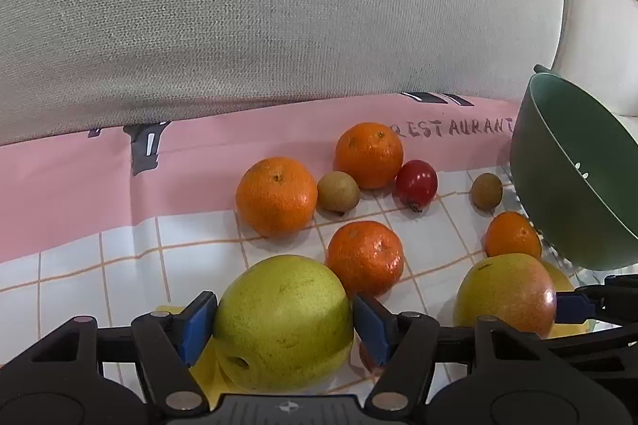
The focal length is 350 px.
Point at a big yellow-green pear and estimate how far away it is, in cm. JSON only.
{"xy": [282, 327], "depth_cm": 11.9}
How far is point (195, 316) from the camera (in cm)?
11.0
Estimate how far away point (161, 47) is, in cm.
24.5
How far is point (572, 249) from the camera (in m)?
0.20
